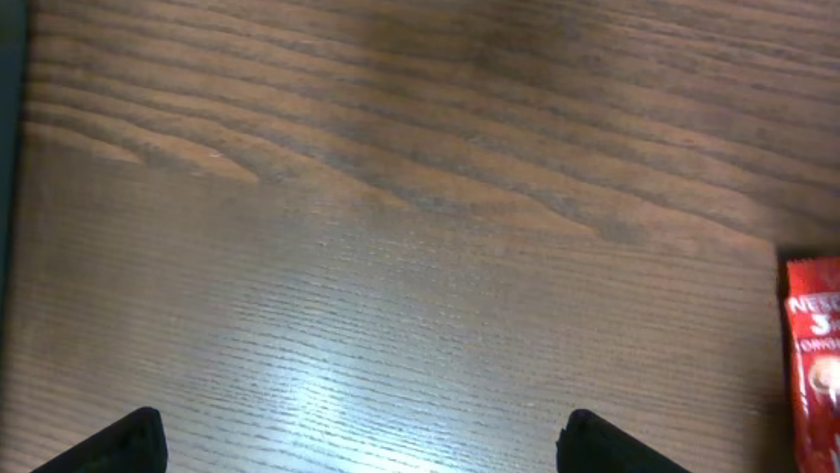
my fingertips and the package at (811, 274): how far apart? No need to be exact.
approximately 24 centimeters
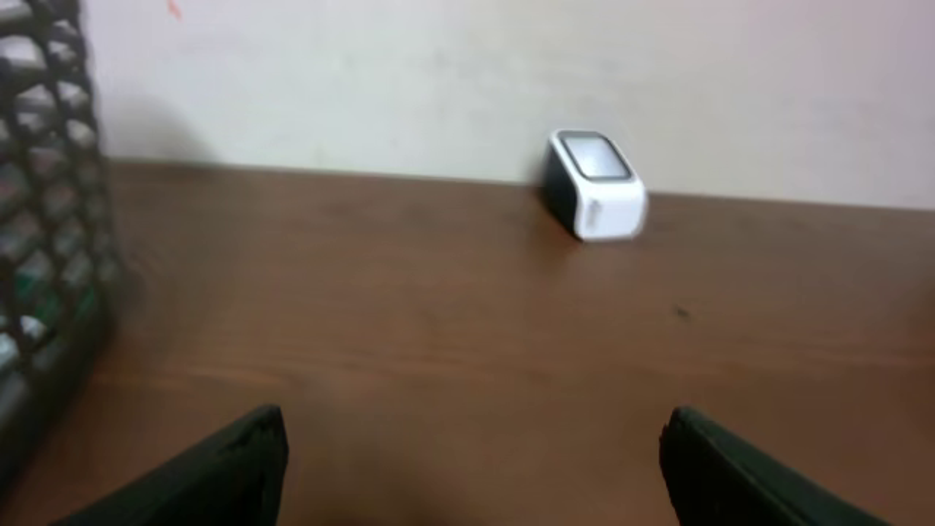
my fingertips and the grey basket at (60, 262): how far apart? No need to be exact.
approximately 29 centimeters
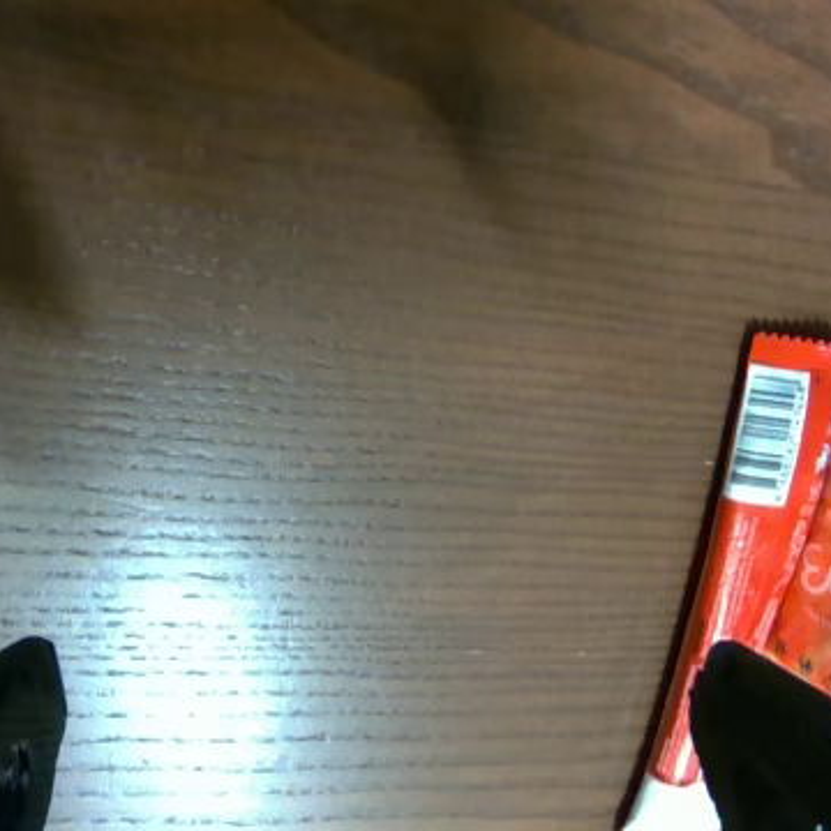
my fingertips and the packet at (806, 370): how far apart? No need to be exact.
approximately 14 centimeters
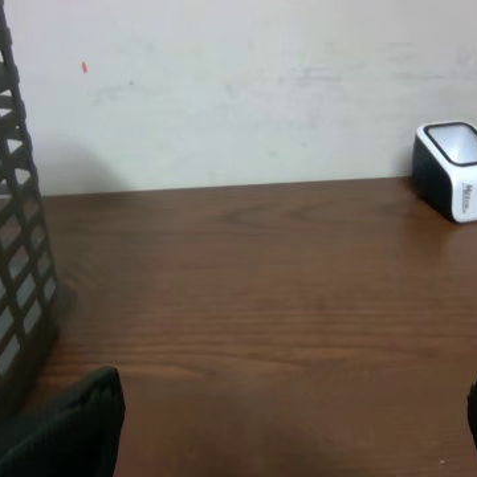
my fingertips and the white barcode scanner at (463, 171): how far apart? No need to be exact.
approximately 45 centimeters
